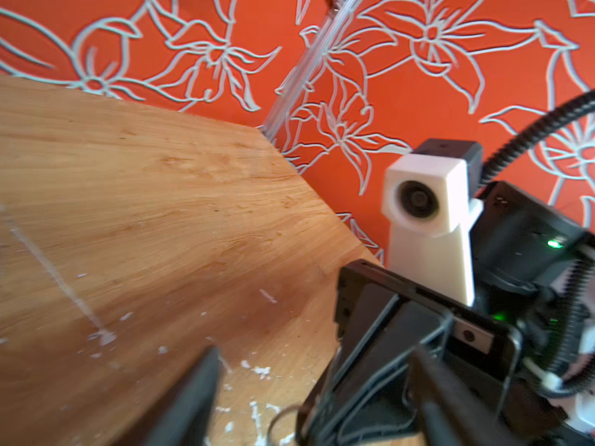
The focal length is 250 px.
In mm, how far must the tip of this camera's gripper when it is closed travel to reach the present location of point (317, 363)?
253

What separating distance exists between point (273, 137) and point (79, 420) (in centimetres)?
76.5

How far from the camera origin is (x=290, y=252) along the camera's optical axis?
17.43 inches

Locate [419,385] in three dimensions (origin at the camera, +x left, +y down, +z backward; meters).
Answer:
(-0.038, 0.047, -0.076)

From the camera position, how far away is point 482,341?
0.418ft

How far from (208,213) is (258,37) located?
16.98 inches

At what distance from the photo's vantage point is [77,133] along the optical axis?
1.119 ft

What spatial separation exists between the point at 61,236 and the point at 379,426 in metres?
0.300

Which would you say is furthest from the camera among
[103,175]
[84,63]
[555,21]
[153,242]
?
[555,21]

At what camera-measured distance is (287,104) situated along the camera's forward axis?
0.778m

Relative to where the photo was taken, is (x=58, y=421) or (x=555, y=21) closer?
(x=58, y=421)

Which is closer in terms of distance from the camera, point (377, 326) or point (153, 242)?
point (377, 326)

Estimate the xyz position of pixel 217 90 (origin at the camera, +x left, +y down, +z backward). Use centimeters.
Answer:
(18.8, -29.8, -60.1)

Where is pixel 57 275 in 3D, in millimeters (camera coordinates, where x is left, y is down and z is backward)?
(203, 42, -226)

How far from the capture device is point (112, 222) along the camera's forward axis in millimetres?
288

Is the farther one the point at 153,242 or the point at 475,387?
the point at 153,242

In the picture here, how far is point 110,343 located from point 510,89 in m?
0.771

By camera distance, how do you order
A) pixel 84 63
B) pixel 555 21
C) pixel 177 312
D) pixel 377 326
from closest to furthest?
pixel 377 326 → pixel 177 312 → pixel 84 63 → pixel 555 21

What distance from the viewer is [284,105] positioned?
779mm

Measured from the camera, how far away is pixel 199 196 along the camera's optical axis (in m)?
0.400

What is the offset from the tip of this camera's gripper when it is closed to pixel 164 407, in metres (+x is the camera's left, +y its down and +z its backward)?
(0.040, -0.003, 0.026)

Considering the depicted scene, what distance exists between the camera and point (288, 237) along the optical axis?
47.2cm

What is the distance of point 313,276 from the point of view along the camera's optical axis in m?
0.436

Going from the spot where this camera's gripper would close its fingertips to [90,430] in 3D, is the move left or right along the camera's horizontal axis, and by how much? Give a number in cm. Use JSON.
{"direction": "left", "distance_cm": 14.3}

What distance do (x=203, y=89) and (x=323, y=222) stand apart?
0.397 m

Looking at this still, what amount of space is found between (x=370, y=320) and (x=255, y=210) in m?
0.363

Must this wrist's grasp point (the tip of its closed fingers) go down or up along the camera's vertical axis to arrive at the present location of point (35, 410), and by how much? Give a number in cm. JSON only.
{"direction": "down", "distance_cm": 6.3}
